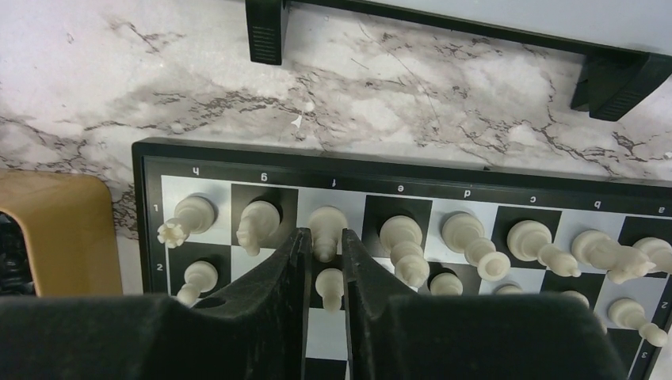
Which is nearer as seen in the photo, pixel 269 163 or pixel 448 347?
pixel 448 347

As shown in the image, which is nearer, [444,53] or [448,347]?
[448,347]

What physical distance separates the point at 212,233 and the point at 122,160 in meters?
0.061

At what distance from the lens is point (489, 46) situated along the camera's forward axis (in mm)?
160

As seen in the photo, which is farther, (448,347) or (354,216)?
(354,216)

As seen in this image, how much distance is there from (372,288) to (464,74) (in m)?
0.125

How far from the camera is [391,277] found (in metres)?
0.091

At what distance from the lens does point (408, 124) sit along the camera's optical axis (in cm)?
16.9

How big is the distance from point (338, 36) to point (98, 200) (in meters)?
0.142

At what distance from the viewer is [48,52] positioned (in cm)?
16.0

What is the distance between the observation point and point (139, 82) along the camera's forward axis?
16.4 cm

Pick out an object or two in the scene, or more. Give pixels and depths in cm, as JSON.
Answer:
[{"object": "bishop", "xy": [326, 229], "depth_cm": 15.8}, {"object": "pawn", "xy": [329, 285], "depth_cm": 16.5}, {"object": "rook", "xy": [190, 215], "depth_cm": 15.3}, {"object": "knight", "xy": [257, 224], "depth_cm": 14.8}]

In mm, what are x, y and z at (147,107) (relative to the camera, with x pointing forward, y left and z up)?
(167, 93, 41)

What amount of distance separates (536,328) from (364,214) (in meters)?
0.133

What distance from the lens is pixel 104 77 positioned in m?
0.163

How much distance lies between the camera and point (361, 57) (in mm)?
161

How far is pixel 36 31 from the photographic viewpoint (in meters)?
0.158

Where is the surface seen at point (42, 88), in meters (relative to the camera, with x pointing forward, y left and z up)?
(0.165, 0.143, 0.050)
